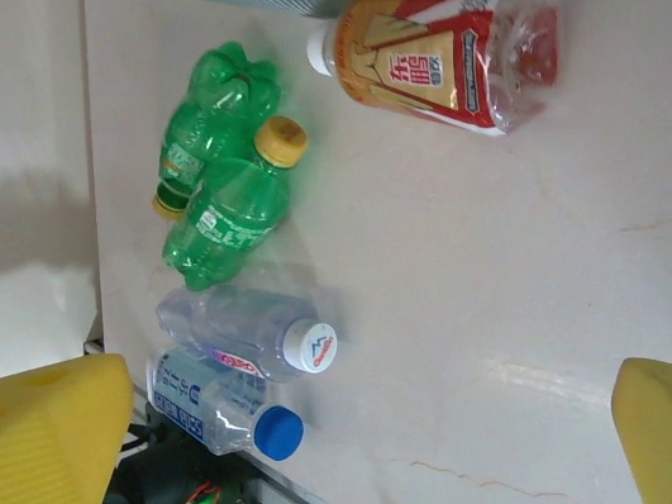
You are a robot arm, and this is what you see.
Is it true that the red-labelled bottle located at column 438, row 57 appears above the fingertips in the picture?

Yes.

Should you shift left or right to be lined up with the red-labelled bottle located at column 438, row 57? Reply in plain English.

The red-labelled bottle located at column 438, row 57 is positioned to the gripper's right.

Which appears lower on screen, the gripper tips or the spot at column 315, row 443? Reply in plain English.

In the image, the spot at column 315, row 443 appears lower than the gripper tips.

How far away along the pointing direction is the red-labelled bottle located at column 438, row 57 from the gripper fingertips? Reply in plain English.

The forward offset of the red-labelled bottle located at column 438, row 57 from the gripper's fingertips along the approach axis is 13.5cm.

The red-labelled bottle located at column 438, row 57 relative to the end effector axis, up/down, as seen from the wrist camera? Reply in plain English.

To bring the jaws onto the red-labelled bottle located at column 438, row 57 vertically in the wrist view, the gripper should travel 3.5cm up.

